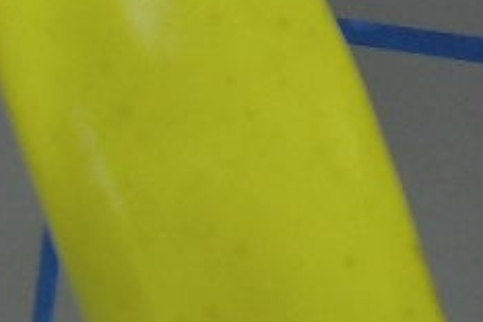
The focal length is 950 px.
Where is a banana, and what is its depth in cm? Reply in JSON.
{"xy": [213, 170], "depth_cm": 9.4}
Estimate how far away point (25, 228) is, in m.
0.437
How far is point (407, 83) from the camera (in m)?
0.382
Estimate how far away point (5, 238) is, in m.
0.440
